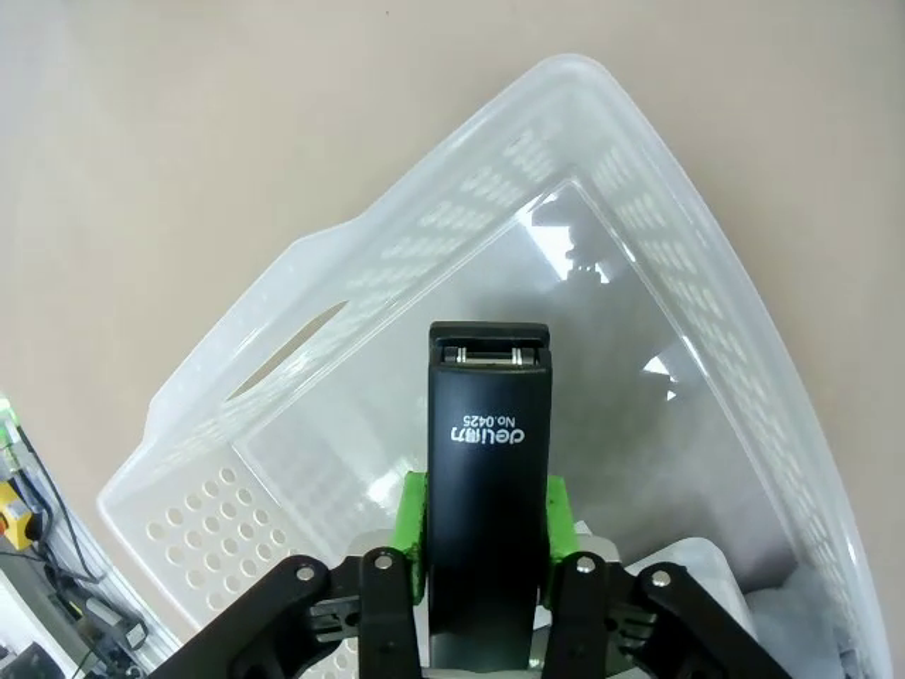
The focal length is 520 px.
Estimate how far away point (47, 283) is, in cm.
27.6
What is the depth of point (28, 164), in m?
0.257
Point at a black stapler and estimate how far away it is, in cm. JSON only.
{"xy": [488, 468], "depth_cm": 10.5}
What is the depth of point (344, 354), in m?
0.203
